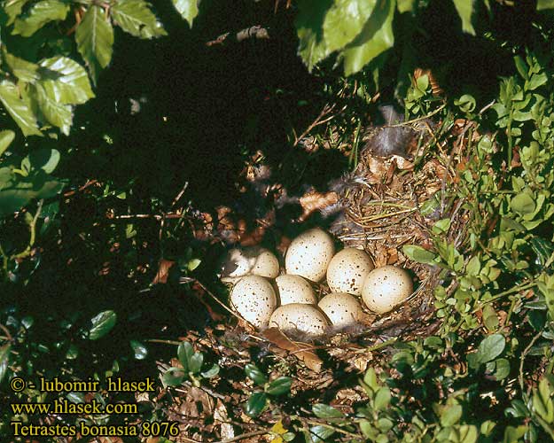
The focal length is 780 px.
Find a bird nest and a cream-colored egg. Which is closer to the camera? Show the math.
Bird nest: pixel (384, 235), depth ≈ 61.4 cm
Cream-colored egg: pixel (300, 319), depth ≈ 55.8 cm
Compare the depths: 55.8 < 61.4
Answer: cream-colored egg
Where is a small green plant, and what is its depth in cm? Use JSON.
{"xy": [189, 368], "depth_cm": 47.3}
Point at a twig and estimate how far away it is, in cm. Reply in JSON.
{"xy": [241, 35], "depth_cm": 59.3}
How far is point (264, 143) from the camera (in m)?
0.65
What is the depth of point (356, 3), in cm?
37.4
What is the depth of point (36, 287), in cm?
48.2
